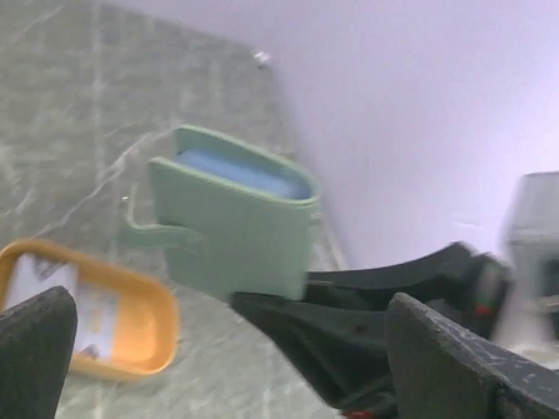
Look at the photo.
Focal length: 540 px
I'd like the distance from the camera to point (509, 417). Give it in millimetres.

78 millimetres

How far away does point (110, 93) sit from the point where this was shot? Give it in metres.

0.703 metres

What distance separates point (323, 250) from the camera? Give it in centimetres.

87.9 centimetres

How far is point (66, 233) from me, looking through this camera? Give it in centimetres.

56.0 centimetres

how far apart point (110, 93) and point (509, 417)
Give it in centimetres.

69.9 centimetres

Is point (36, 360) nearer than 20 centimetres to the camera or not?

Yes

